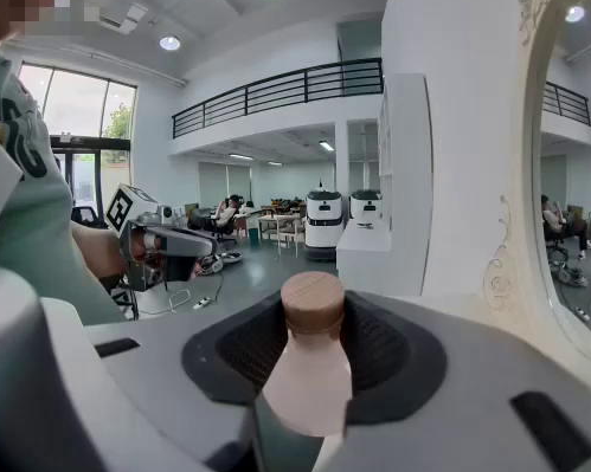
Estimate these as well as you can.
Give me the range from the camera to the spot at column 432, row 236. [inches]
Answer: From the viewpoint of this photo, the spot at column 432, row 236 is 35.8 in away.
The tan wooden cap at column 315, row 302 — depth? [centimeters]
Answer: The range from the camera to the tan wooden cap at column 315, row 302 is 9.0 cm.
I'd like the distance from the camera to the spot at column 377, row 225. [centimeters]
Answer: The spot at column 377, row 225 is at a depth of 171.3 cm.
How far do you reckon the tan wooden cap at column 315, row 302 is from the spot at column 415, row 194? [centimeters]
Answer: The distance of the tan wooden cap at column 315, row 302 from the spot at column 415, row 194 is about 112.0 cm.
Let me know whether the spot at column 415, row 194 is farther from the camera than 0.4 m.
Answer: yes
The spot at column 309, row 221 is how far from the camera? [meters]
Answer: The spot at column 309, row 221 sits 2.754 m from the camera.
